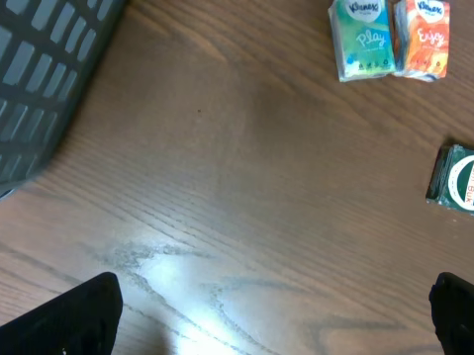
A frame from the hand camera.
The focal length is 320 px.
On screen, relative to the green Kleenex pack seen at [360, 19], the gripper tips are lower.
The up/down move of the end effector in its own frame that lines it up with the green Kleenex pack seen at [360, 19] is 7 centimeters up.
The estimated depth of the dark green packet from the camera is 32 centimeters.
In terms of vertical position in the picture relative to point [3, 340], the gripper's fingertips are further up.
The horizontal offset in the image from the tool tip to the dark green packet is 19 centimeters to the right.
